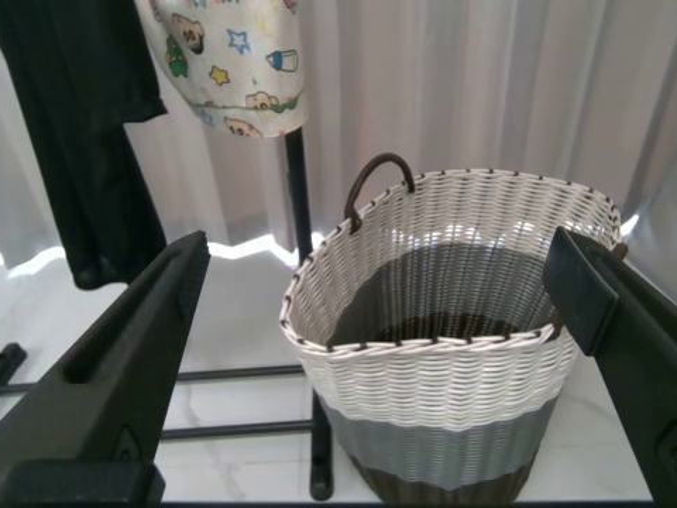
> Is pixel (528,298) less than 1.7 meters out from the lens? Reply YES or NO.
YES
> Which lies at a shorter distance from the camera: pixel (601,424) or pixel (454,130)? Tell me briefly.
Pixel (601,424), by the look of it.
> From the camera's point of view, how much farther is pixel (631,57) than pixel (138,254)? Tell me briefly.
0.539 meters.
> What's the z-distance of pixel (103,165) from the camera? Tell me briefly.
Roughly 0.557 meters.
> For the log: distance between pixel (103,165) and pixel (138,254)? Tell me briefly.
My estimate is 0.152 meters.
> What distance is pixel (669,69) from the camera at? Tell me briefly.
Roughly 1.194 meters from the viewpoint.
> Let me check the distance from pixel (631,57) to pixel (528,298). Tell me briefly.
My estimate is 0.826 meters.
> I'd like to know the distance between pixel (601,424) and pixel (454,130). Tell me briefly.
About 0.815 meters apart.
